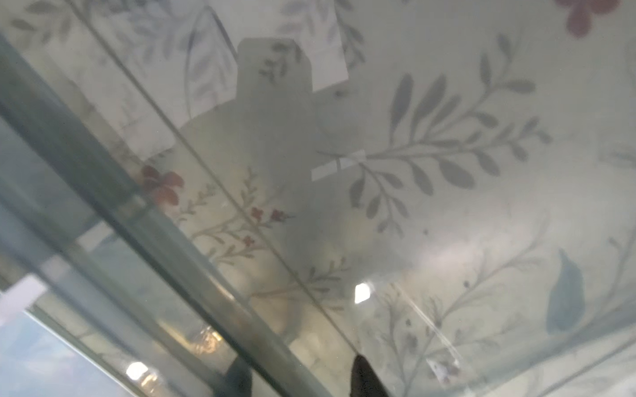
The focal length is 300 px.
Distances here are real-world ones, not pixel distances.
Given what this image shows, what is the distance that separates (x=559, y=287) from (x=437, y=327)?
4.4 centimetres

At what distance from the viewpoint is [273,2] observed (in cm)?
7.8

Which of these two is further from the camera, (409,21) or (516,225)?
(516,225)

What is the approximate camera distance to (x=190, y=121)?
0.087 metres

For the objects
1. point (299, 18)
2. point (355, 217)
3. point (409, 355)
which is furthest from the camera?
point (409, 355)

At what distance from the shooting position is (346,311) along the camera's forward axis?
0.113m

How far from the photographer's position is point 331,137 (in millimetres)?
91

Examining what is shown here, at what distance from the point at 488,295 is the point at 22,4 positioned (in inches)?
6.51

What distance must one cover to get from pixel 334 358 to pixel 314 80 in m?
0.099

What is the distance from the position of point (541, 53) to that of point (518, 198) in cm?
3.9

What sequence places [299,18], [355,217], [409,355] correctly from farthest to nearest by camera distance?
[409,355], [355,217], [299,18]

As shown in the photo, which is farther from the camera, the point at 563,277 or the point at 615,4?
the point at 563,277

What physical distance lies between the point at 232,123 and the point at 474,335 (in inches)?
4.52

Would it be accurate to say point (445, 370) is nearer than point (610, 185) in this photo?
No

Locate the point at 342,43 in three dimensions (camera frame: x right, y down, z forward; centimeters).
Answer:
(0.6, -3.9, 8.2)

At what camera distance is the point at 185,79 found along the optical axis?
0.273 feet

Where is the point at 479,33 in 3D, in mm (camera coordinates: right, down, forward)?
(42, -41, 82)

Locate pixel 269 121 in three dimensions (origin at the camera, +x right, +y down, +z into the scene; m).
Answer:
(-0.015, -0.021, 0.088)

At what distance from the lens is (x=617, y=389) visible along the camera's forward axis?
0.427ft

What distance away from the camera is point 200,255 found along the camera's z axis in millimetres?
100

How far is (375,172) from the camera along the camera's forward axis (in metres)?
0.095

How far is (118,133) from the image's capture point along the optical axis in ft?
0.286

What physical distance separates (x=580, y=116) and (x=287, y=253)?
0.313 feet
